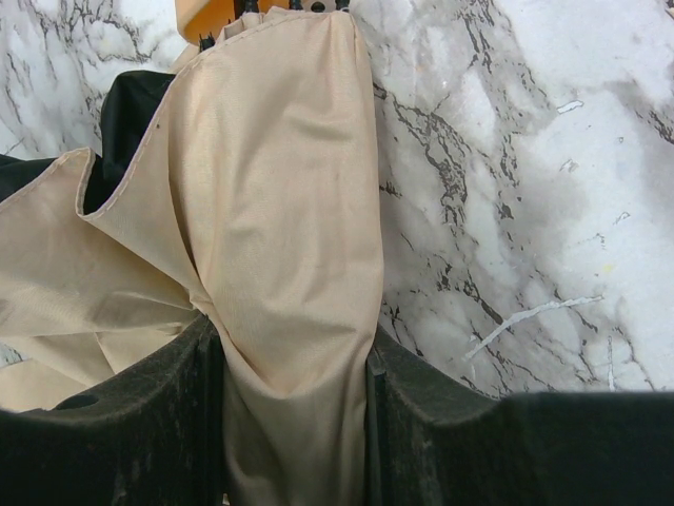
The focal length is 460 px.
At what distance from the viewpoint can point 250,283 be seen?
0.10 metres

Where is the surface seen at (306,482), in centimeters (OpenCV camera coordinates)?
(-0.7, 5.3, 10.4)

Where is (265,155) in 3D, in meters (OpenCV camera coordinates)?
(-0.016, -0.022, 0.104)

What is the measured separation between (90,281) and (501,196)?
0.12 meters

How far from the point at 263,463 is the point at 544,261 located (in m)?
0.10

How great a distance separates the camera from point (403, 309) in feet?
0.51

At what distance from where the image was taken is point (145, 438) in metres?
0.06

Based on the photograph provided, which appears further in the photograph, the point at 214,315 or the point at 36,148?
the point at 36,148

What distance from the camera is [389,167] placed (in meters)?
0.15

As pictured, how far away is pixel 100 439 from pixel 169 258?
0.208ft

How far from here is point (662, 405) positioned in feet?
0.11

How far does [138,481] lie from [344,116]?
86 millimetres

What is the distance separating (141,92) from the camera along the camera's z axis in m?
0.11

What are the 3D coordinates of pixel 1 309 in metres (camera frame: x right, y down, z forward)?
(-0.082, 0.014, 0.106)

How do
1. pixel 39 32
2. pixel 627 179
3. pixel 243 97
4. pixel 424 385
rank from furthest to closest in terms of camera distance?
pixel 39 32 → pixel 627 179 → pixel 243 97 → pixel 424 385

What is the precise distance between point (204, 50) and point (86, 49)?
10.2 centimetres

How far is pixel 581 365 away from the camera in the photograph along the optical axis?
142 mm

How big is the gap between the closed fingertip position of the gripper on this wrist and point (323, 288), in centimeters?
4.8

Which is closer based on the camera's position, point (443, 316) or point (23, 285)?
point (23, 285)

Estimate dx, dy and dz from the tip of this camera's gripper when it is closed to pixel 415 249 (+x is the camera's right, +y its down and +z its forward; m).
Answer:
(0.039, -0.021, 0.002)

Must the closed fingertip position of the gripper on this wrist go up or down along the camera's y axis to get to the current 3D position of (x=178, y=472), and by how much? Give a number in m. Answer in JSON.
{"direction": "down", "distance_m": 0.017}

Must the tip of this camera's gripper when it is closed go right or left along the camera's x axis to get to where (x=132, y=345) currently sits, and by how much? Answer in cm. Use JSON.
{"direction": "left", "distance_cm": 5.0}

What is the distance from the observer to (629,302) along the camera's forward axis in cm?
13.7

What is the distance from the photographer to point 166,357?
0.310 feet

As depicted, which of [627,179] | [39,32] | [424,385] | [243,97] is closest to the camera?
[424,385]

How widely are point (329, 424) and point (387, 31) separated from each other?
0.12 m

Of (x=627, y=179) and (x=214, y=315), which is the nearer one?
(x=214, y=315)
